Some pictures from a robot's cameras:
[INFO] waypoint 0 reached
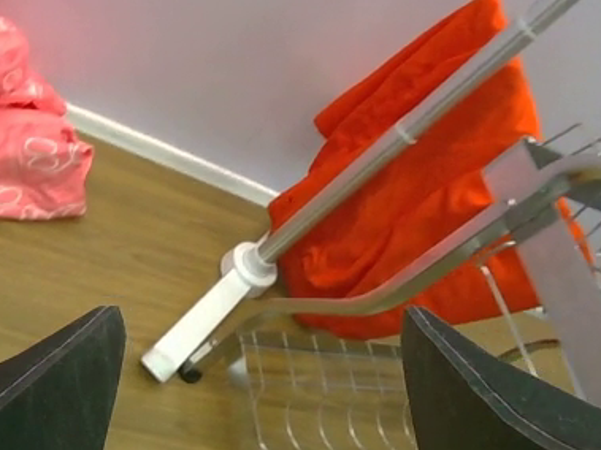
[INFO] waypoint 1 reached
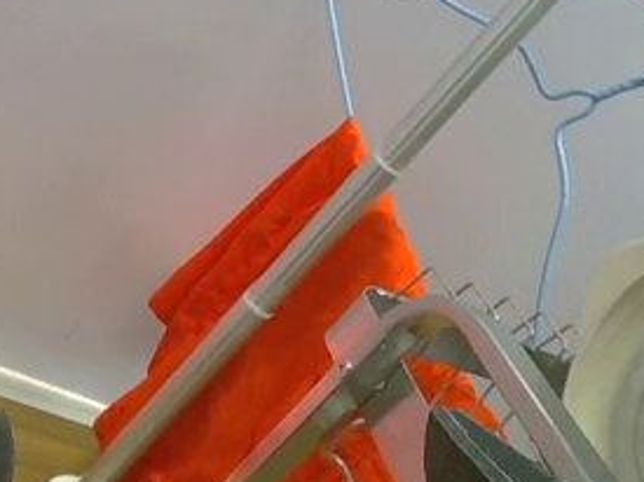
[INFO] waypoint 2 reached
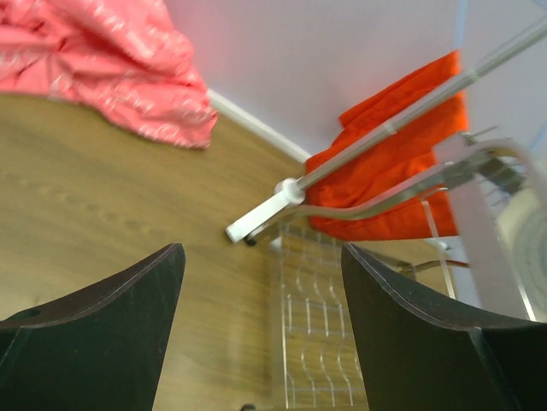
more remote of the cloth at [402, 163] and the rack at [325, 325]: the rack
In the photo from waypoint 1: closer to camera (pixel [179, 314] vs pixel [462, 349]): pixel [462, 349]
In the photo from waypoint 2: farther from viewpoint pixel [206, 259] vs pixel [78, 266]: pixel [206, 259]
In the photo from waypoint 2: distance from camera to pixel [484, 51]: 561 millimeters
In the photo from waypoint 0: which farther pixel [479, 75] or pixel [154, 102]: pixel [154, 102]
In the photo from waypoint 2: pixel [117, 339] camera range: 88 millimeters
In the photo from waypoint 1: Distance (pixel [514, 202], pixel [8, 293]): 439 millimeters
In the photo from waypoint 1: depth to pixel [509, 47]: 517 millimeters
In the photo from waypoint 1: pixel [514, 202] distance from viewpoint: 818 millimeters
